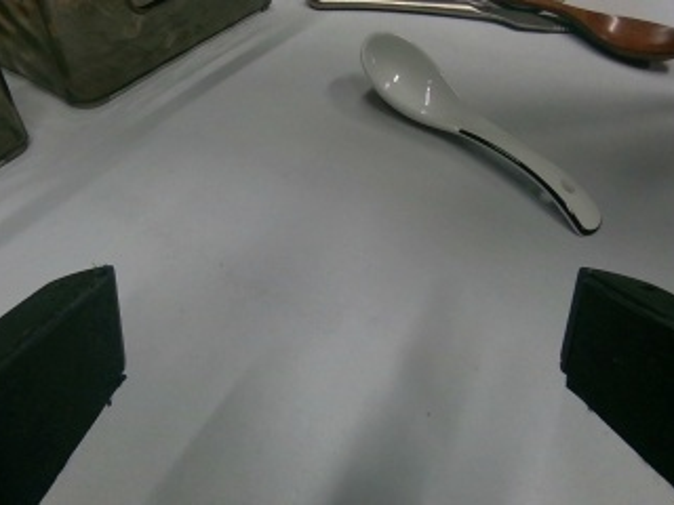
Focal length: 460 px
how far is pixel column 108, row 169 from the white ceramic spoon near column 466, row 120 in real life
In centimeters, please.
around 15.7 centimeters
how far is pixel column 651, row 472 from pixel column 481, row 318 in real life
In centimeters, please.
around 6.2 centimeters
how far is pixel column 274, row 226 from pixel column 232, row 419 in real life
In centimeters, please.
around 7.3 centimeters
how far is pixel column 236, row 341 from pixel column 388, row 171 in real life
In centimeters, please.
around 10.3 centimeters
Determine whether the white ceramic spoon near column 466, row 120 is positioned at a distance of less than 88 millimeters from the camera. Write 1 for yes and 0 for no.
0
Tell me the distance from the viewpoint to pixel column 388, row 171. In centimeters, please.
around 20.0 centimeters
